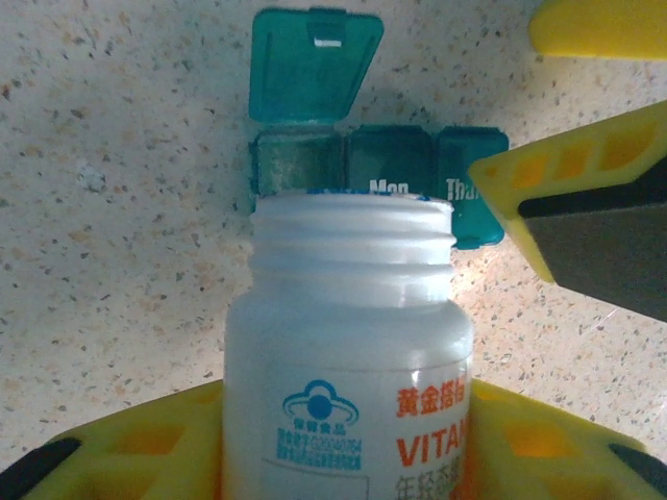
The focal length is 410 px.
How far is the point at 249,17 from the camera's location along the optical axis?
131mm

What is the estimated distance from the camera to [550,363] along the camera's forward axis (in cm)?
18.4

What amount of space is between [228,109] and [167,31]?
0.029m

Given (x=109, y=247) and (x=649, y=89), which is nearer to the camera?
(x=109, y=247)

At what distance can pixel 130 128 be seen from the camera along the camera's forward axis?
0.418ft

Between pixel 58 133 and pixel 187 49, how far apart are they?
47mm

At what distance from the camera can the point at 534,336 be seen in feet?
0.588

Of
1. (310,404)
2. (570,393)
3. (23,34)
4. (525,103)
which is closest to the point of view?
(310,404)

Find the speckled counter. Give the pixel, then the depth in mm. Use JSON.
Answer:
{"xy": [125, 208], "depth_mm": 131}

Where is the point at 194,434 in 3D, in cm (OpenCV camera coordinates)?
(-2.2, 3.0, 6.5)

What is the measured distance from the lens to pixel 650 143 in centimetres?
7.9

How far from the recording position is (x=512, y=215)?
9.9 cm

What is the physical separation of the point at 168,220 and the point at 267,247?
8.6cm

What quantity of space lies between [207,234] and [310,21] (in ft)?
0.260

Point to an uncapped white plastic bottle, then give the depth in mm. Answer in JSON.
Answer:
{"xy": [344, 344], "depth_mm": 55}

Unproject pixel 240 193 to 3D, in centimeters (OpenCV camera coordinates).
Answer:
(-3.2, -1.9, 13.9)

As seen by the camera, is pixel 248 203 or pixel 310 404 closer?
pixel 310 404

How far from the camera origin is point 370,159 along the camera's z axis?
12.7 cm

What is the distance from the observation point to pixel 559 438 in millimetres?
68
